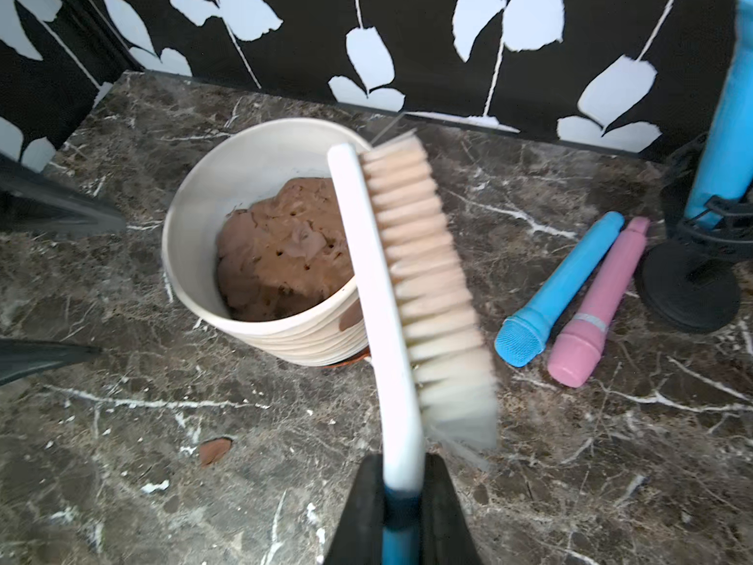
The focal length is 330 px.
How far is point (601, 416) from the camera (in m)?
0.36
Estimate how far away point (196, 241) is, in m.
0.32
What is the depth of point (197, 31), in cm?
57.6
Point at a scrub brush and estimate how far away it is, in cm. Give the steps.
Location: (433, 364)
Opposite edges: (368, 337), (476, 320)
Size in pixels = √((476 - 368)² + (337 - 320)²) = 109 px
True size ≈ 2.9 cm
Depth = focal length × true size / size in pixels = 330 × 2.9 / 109 = 8.8 cm
